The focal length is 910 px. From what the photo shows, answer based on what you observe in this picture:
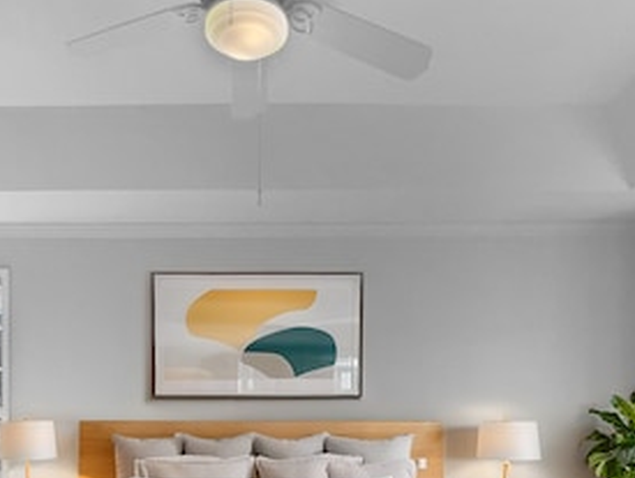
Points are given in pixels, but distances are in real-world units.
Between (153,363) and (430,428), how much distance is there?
1.86 metres

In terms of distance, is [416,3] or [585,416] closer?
[416,3]

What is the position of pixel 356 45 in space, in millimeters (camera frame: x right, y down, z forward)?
(133, -686, 3424)

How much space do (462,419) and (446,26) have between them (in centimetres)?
282

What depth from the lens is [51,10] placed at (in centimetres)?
385

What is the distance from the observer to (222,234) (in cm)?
609

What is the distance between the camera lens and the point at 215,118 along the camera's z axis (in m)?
5.18

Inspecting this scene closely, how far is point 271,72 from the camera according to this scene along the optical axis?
466 cm

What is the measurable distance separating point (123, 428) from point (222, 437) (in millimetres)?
647

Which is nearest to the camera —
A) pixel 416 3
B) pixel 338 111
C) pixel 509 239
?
pixel 416 3

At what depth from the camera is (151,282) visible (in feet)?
19.7

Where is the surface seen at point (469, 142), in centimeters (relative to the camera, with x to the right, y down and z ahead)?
(84, -53, 532)

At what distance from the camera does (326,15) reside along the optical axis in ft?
10.8

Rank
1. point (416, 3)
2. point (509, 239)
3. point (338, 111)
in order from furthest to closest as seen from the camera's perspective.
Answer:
point (509, 239) > point (338, 111) > point (416, 3)

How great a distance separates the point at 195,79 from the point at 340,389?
2320mm

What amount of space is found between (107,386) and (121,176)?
59.3 inches

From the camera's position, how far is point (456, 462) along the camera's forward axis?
5.93 metres

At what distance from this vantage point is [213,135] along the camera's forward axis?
519 centimetres

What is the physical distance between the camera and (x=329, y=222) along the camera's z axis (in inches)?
239

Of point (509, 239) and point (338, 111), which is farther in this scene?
point (509, 239)

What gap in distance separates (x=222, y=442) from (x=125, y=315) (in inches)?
43.5

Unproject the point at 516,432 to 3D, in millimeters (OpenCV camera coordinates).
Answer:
(1216, 1196, 5599)
